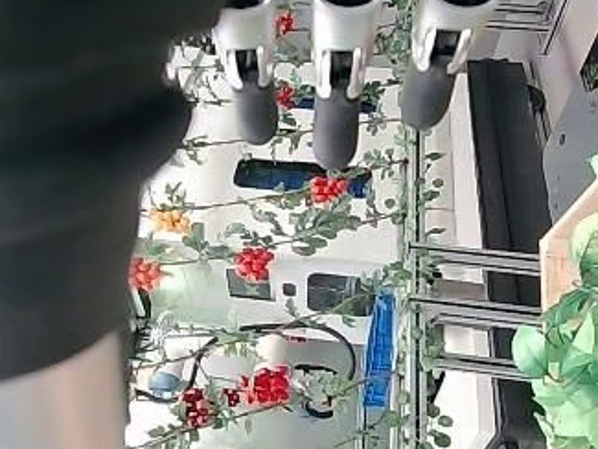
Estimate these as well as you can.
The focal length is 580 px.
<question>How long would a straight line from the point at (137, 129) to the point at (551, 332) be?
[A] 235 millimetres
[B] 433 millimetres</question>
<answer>[B] 433 millimetres</answer>
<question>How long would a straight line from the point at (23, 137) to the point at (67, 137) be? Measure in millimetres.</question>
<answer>4 millimetres</answer>
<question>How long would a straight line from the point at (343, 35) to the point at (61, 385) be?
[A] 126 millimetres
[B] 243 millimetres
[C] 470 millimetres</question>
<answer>[A] 126 millimetres</answer>
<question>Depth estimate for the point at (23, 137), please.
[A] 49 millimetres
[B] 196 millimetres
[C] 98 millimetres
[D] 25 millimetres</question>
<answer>[A] 49 millimetres</answer>
